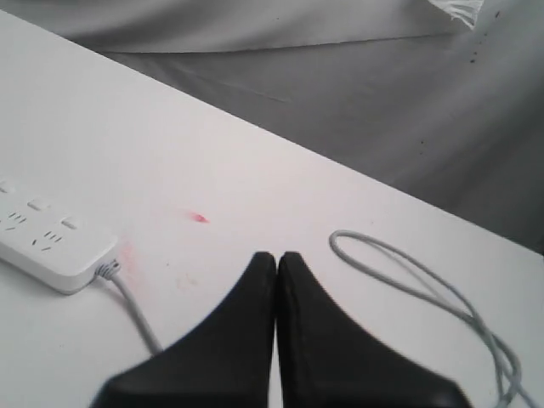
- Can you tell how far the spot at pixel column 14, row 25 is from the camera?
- about 784mm
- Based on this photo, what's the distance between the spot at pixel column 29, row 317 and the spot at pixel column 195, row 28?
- about 956mm
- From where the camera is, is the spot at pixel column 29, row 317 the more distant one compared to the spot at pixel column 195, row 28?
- nope
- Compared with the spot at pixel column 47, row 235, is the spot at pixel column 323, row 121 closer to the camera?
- nope
